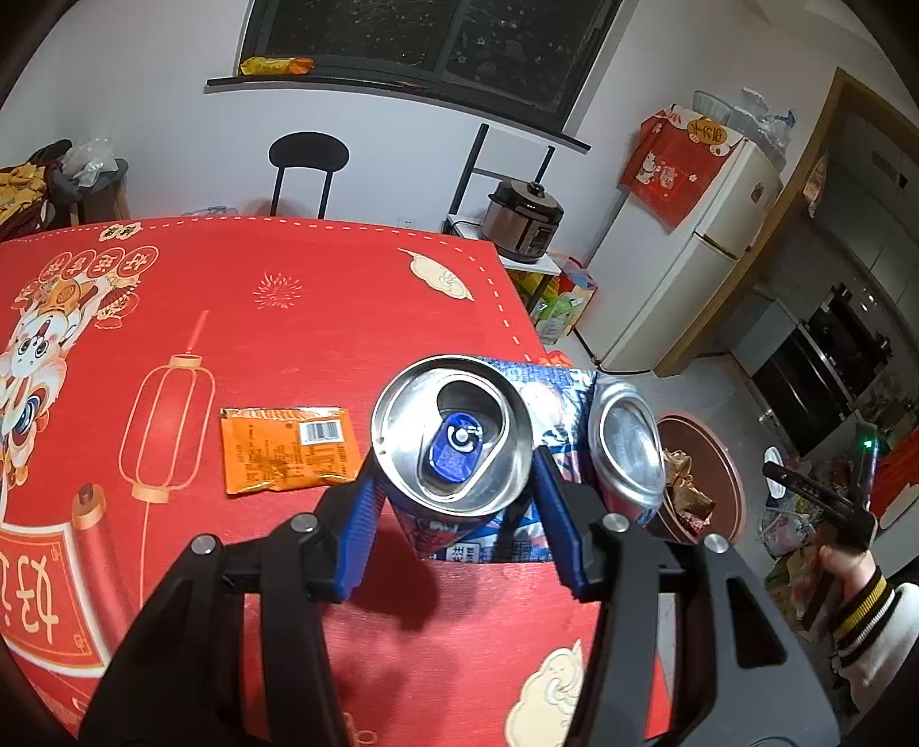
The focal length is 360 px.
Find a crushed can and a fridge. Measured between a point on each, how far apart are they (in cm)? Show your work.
Crushed can: at (451, 431), depth: about 10.4 cm
Fridge: at (655, 276), depth: about 135.3 cm
Gap across the image: about 96.6 cm
Depth gap = 135.3 - 10.4 = 124.9 cm
Distance = sqrt(gap across the image^2 + depth gap^2) = sqrt(96.6^2 + 124.9^2) = 157.9 cm
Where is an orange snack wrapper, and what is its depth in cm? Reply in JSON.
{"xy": [294, 447], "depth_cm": 26.1}
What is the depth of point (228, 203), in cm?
102.2
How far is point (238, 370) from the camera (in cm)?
29.7
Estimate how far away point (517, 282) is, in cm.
161.8
